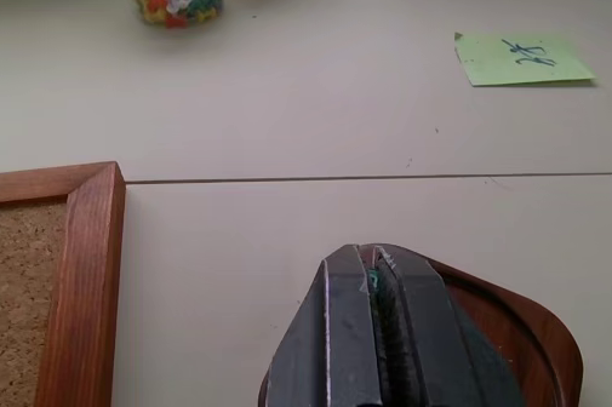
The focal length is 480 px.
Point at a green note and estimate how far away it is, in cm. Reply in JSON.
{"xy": [508, 57], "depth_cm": 31.7}
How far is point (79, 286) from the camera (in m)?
0.17
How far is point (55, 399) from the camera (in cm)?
14.5
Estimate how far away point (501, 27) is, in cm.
34.5
